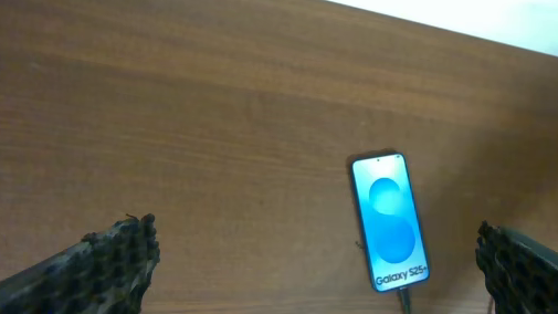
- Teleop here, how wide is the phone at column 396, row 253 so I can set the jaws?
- 7.4 cm
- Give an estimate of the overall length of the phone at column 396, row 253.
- 15.8 cm
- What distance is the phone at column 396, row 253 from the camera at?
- 43.6 cm
